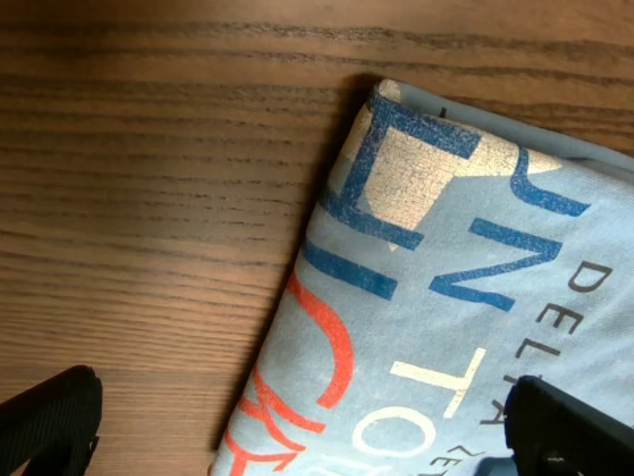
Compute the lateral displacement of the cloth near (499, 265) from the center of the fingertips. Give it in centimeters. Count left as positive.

-6.6

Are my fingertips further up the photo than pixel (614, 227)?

no

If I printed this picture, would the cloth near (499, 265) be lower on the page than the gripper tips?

no

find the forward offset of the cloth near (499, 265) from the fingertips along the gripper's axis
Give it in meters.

0.056

